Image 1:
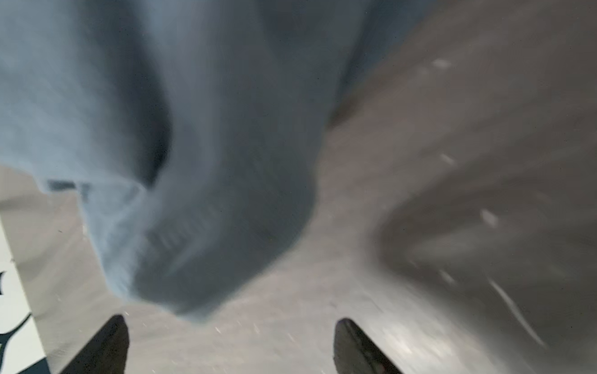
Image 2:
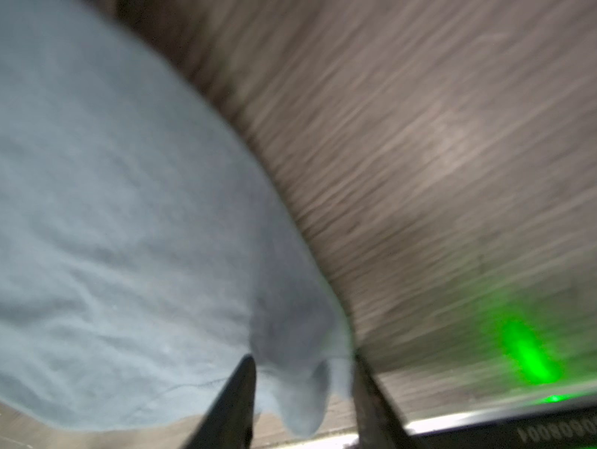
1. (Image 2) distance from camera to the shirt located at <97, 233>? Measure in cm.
7.0 centimeters.
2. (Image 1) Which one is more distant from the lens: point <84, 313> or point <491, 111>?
Point <84, 313>.
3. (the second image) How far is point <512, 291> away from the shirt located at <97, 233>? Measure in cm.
11.2 centimeters.
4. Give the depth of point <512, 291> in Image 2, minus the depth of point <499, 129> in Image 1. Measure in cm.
-2.5 centimeters.
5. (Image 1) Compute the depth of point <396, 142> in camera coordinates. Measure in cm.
10.1 centimeters.
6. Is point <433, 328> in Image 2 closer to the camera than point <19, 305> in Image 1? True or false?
True.
